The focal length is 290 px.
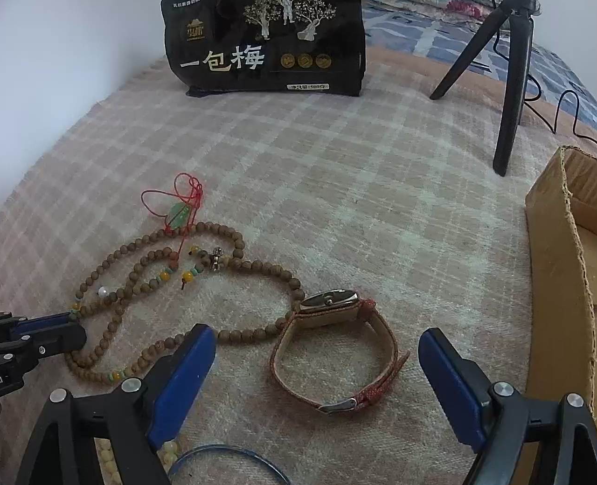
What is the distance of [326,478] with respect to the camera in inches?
3.88

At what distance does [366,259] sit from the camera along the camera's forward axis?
0.534ft

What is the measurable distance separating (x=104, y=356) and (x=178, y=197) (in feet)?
0.422

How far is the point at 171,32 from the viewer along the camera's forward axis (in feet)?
0.825

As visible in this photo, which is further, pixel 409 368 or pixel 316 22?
pixel 316 22

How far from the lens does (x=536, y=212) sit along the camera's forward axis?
14.5cm

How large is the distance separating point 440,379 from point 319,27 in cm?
30.0

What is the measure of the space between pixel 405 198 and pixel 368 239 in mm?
46

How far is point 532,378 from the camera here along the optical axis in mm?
99

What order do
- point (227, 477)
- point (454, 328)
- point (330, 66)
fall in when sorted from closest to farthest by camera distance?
point (227, 477) < point (454, 328) < point (330, 66)

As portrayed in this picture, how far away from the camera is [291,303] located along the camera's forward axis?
0.151 metres

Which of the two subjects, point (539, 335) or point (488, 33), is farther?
point (488, 33)

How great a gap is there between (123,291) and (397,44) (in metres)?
0.574

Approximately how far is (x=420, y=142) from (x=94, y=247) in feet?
0.943

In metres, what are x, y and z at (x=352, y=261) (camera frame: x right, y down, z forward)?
(0.031, 0.011, 0.163)

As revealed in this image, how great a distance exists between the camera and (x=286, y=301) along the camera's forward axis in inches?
6.01

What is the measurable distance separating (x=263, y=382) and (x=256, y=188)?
0.132 metres

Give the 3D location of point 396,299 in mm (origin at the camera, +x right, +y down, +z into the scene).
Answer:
(53, 31, 147)

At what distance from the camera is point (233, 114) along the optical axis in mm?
273

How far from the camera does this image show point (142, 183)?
0.733 feet

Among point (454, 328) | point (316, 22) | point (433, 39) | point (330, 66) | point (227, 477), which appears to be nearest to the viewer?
point (227, 477)

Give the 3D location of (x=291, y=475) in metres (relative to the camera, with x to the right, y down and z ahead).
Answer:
(-0.005, 0.108, 0.101)

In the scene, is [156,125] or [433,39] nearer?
[156,125]
